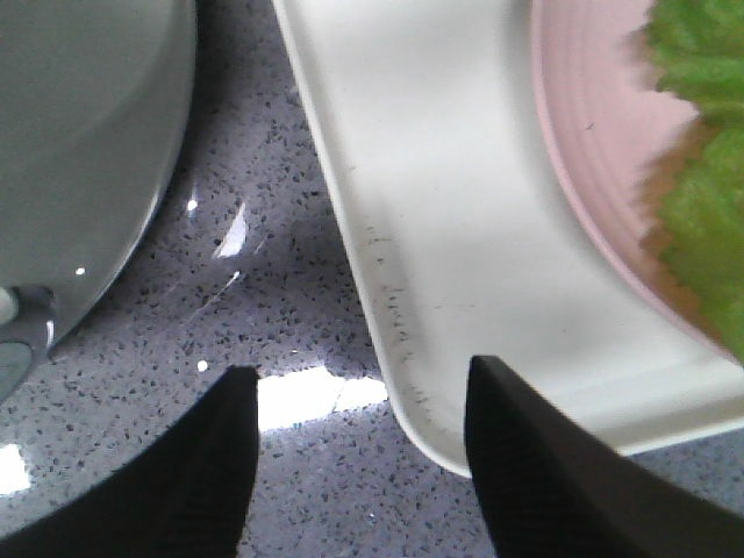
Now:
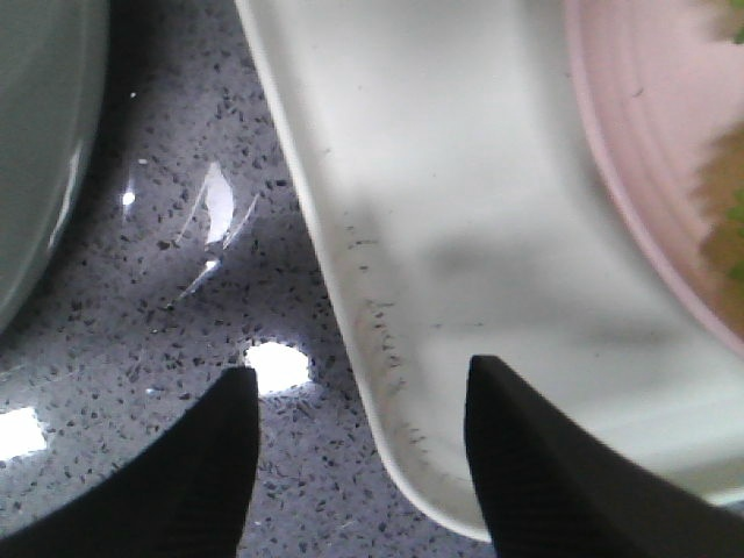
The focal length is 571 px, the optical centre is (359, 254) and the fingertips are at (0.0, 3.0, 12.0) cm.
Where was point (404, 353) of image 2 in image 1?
[411, 329]
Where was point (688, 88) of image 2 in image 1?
[627, 124]
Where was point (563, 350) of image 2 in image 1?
[537, 326]
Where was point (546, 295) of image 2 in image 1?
[523, 282]
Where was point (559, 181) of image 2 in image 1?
[532, 192]
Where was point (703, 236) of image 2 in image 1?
[641, 234]
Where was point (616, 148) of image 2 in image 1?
[573, 166]
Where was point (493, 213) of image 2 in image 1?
[481, 216]
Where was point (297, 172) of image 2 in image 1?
[331, 183]
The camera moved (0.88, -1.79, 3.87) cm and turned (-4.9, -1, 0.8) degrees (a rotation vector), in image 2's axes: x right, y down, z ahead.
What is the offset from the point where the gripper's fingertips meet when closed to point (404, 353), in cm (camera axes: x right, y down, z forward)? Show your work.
Same point in image 1: (411, 329)
Lens distortion: small
With the camera's turn undone = (411, 329) rotated by (4.9, 1, -0.8) degrees = (421, 279)
Shift in y = 279 - 353 = -74 px
Pixels from centre = 279 - 254 = 25 px
Depth = (focal length · move down - pixels from centre · move ahead) / shift = (571 · (-1.79) - 25 · 3.87) / (-74) = (-1022.09 - 96.75) / (-74) = -1118.84 / (-74) = 15.1 cm
Right of the camera = (x - centre x) · depth / focal length = (404 - 359) · 15.1 / 571 = 1.2 cm
Down from the camera = (y - centre y) · depth / focal length = (353 - 254) · 15.1 / 571 = 2.6 cm
Offset = (right, down, depth) - fingertips = (1.2, 2.6, 15.1) - (0.0, 3.0, 12.0) = (1.2, -0.4, 3.1) cm
Between the fingers? no
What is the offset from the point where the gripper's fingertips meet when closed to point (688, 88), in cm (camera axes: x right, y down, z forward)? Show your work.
Same point in image 1: (627, 124)
Lens distortion: small
With the camera's turn undone = (627, 124) rotated by (4.9, 1, -0.8) degrees = (644, 66)
Shift in x = 644 - 688 = -44 px
Pixels from centre = 644 - 359 = 285 px
Depth = (focal length · move right - pixels from centre · move ahead) / shift = (571 · 0.88 - 285 · 3.87) / (-44) = (502.48 - 1102.95) / (-44) = -600.47 / (-44) = 13.6 cm
Right of the camera = (x - centre x) · depth / focal length = (688 - 359) · 13.6 / 571 = 7.8 cm
Down from the camera = (y - centre y) · depth / focal length = (88 - 254) · 13.6 / 571 = -4.0 cm
Offset = (right, down, depth) - fingertips = (7.8, -4.0, 13.6) - (0.0, 3.0, 12.0) = (7.8, -7.0, 1.6) cm
Between the fingers? no
